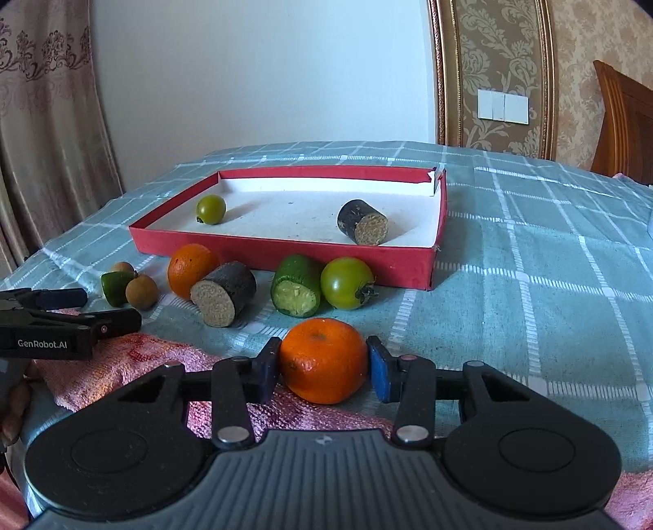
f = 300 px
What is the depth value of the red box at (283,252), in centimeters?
22.2cm
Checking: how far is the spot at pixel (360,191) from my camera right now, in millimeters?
366mm
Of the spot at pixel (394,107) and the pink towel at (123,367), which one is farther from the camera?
the spot at pixel (394,107)
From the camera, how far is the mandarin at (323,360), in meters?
0.124m
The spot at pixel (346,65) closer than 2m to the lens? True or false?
true
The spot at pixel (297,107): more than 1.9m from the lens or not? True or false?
false
